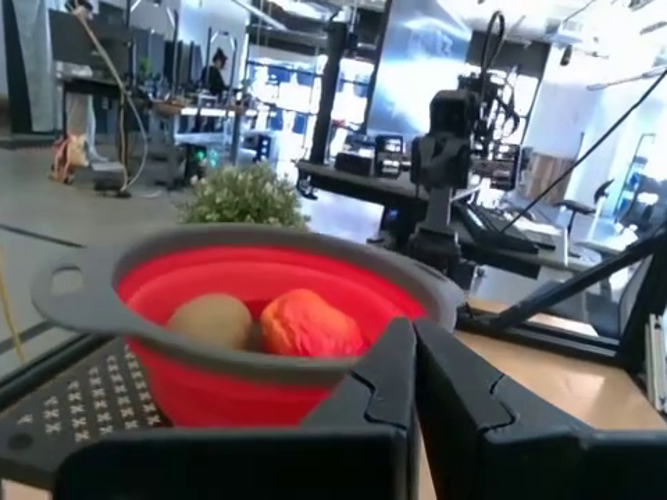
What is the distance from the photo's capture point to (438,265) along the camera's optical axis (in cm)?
74.7

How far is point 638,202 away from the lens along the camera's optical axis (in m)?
3.889

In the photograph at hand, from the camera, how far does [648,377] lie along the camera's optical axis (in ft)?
2.134

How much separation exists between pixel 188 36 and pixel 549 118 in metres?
3.875

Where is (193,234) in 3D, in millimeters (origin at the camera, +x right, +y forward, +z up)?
(-98, 328, 11)

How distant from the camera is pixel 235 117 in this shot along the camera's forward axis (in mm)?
4962

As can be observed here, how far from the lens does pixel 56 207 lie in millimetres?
3872

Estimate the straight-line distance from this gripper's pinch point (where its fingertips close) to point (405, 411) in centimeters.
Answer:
4.7

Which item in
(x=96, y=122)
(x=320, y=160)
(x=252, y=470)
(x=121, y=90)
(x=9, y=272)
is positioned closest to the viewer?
(x=252, y=470)

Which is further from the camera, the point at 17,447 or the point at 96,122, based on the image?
the point at 96,122

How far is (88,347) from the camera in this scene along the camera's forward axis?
1.740 ft

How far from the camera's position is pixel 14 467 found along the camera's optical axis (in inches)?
8.57

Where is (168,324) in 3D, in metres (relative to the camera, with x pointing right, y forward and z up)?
(-0.099, 0.281, -0.045)

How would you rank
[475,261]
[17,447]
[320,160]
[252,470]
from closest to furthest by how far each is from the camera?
[252,470], [17,447], [475,261], [320,160]

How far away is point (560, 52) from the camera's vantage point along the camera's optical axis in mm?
4394

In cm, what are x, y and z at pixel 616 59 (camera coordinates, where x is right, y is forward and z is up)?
(278.9, 421.4, 188.5)

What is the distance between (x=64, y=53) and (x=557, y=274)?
4479 mm

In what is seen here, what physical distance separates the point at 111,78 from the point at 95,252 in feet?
15.415

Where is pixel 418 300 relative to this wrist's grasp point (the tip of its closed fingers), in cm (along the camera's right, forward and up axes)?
(4.0, 19.2, -1.4)

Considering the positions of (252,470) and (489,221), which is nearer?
(252,470)

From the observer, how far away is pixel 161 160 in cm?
505.1

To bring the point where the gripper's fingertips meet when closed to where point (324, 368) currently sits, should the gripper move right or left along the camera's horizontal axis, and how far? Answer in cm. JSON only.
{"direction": "left", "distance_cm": 2.2}

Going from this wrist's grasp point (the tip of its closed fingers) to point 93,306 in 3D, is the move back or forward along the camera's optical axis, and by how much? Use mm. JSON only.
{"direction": "forward", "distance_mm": 91}

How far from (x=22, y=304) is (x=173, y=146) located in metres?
2.834

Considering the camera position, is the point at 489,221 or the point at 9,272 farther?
the point at 9,272

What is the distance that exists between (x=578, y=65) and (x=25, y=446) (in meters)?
5.259

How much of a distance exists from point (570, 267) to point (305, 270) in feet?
3.011
